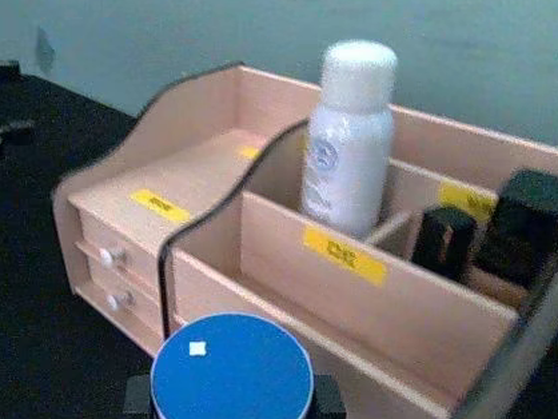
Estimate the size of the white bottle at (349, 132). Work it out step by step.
True size: about 9.7 cm
Opposite edges: (334, 228), (365, 42)
Size in pixels = sqrt((365 - 334)^2 + (228 - 42)^2) = 189 px
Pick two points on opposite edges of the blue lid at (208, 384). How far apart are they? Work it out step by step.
True size: about 4.4 cm
Opposite edges: (153, 393), (310, 370)
Size in pixels = sqrt((310 - 153)^2 + (393 - 370)^2) = 159 px
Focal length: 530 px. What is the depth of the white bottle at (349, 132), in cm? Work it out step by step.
Distance from the camera = focal length * true size / size in pixels = 530 * 9.7 / 189 = 27.2 cm
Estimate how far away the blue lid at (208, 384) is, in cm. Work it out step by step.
Distance from the camera = focal length * true size / size in pixels = 530 * 4.4 / 159 = 14.7 cm
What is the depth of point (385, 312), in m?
0.273
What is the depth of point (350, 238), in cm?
27.4
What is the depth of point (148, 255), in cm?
31.6
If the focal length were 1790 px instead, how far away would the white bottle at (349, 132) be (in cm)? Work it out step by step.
Distance from the camera = focal length * true size / size in pixels = 1790 * 9.7 / 189 = 91.9 cm
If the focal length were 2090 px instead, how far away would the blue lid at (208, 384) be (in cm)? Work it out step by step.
Distance from the camera = focal length * true size / size in pixels = 2090 * 4.4 / 159 = 57.8 cm
